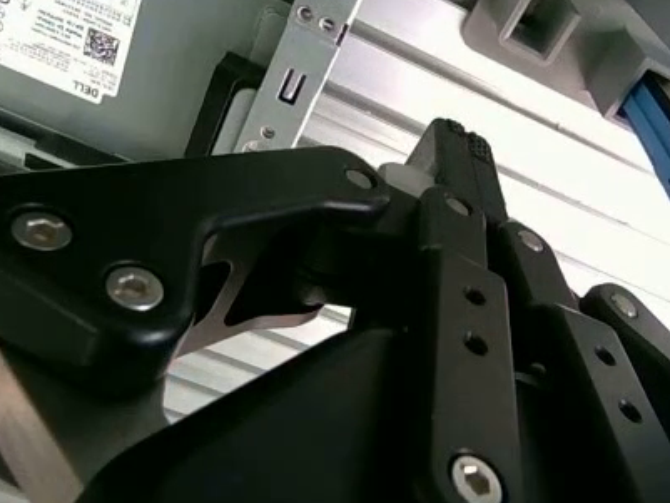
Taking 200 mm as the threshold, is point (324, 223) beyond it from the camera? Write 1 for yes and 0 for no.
0
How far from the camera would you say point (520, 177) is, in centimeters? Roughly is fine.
40 cm
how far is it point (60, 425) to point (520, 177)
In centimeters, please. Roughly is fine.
36 cm
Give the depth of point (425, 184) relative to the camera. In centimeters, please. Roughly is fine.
13 cm
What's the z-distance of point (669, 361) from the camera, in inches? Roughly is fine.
4 in
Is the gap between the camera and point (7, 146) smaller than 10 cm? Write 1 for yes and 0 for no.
0
